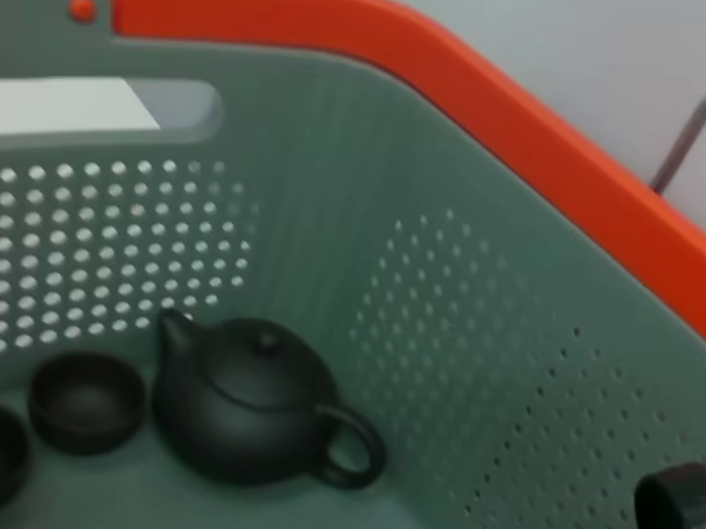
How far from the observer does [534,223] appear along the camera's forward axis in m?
0.348

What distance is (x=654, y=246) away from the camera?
31.1 centimetres

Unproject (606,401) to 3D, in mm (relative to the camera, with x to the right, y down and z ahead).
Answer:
(90, 49, 333)

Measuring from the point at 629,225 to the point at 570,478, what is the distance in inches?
3.96

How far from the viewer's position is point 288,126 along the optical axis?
0.397 metres

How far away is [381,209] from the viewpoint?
41.6 centimetres

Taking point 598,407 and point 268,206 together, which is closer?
point 598,407

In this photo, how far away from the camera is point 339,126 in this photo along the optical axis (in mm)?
402

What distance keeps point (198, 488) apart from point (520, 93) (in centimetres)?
21.5

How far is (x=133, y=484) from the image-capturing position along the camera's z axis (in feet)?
1.315

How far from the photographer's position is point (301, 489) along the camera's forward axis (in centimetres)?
42.4

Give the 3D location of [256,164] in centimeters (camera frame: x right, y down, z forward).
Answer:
(-4.1, -4.2, 40.2)

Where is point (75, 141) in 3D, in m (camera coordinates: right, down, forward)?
(-0.103, -0.046, 0.355)

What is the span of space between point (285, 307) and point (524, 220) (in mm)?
149

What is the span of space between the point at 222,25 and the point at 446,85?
8.9 centimetres

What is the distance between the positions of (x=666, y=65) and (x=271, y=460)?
0.228 m

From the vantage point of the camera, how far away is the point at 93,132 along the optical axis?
14.14 inches

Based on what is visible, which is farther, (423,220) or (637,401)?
(423,220)

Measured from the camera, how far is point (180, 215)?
0.399 meters

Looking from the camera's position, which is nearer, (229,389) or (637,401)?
(637,401)

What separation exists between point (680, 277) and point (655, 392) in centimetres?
4.1
